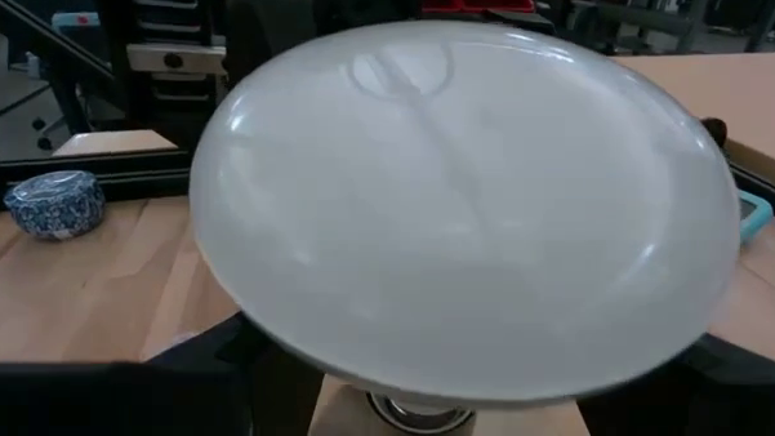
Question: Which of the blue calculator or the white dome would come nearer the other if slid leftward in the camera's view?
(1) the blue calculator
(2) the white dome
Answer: (1)

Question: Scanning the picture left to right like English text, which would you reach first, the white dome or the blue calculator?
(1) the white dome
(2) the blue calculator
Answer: (1)

